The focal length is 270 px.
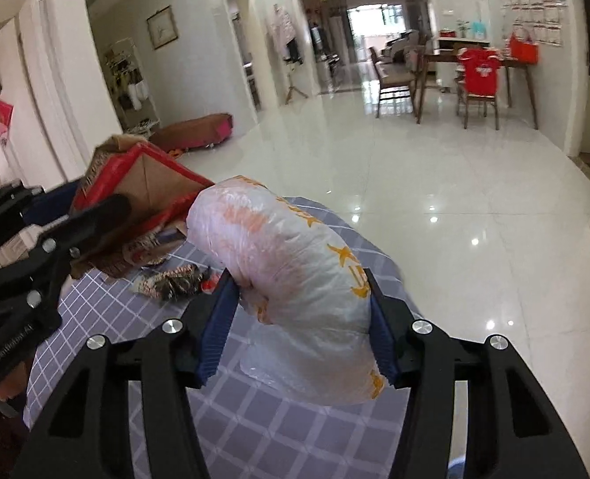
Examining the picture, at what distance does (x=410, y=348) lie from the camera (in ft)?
0.23

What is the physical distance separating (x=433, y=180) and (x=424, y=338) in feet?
5.89

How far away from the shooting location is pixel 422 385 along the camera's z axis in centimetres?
5.3

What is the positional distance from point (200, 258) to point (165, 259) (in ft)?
0.22

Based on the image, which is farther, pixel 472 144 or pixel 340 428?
pixel 472 144

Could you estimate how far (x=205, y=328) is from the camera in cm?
7.8

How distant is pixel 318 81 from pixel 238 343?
185.06 inches

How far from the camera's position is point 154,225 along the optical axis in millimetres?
136

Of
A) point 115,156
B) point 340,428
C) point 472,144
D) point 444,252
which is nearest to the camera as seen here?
point 115,156

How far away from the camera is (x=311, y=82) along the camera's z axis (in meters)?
3.84

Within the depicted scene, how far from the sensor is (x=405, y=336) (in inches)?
2.90

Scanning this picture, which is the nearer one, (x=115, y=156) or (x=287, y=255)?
(x=287, y=255)

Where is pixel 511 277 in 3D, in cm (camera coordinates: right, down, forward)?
(94.0, 19.8, 91.5)

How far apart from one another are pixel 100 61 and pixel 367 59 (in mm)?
4541

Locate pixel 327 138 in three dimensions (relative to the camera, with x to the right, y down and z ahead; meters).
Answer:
(0.309, -0.953, 2.468)

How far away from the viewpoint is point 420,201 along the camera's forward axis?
1.46 meters

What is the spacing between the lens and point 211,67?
2.62 metres

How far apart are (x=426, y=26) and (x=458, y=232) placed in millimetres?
4211

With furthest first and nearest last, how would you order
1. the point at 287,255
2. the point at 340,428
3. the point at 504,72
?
the point at 504,72, the point at 340,428, the point at 287,255

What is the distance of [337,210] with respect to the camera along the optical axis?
5.129 feet

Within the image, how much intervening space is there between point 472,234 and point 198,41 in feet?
10.74

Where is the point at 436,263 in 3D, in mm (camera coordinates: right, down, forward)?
(632, 119, 1107)

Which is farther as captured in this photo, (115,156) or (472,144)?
(472,144)
